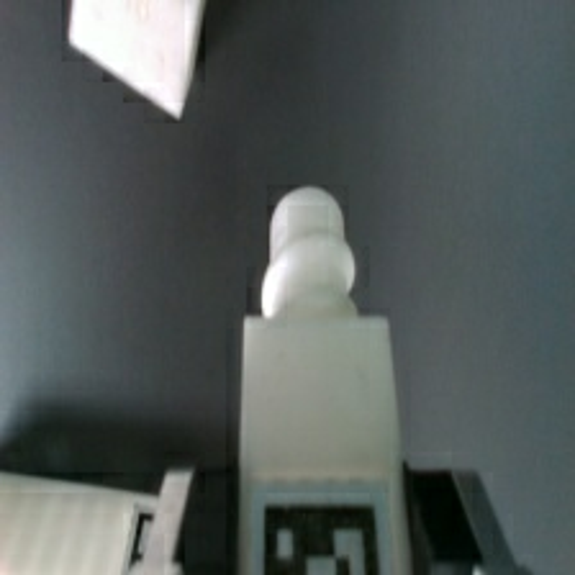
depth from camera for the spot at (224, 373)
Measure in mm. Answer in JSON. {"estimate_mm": 176}
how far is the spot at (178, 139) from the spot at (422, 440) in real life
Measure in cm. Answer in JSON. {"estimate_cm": 13}
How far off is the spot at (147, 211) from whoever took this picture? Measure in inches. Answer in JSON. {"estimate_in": 6}
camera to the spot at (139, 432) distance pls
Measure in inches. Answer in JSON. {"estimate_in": 7}
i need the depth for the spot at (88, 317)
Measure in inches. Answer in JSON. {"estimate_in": 6}
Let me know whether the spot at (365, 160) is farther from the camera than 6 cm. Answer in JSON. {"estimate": true}
